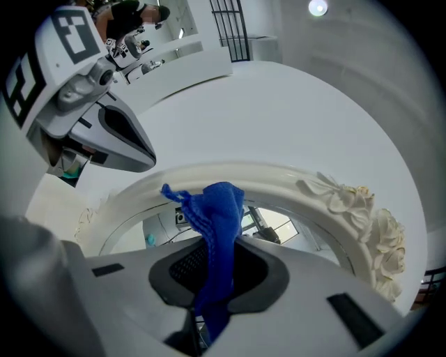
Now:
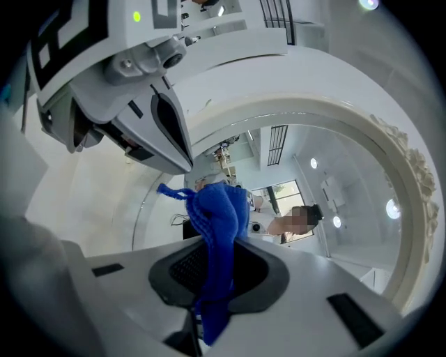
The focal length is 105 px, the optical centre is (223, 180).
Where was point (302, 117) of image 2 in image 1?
hidden
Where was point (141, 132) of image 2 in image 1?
moved
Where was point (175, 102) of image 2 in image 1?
moved
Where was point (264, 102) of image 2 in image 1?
[137, 202]
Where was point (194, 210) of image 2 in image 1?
on the gripper
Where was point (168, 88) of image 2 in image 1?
moved
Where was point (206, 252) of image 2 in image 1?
on the gripper
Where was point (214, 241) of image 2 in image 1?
on the gripper
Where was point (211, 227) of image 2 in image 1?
on the gripper
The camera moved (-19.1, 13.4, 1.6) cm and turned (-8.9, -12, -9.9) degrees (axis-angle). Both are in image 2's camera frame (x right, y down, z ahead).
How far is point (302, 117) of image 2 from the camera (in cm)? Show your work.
In image 1: hidden, so can't triangulate
Estimated depth ≈ 16.8 cm
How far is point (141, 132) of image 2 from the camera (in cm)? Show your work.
In image 1: it moved, so can't triangulate
Estimated depth ≈ 5.4 cm
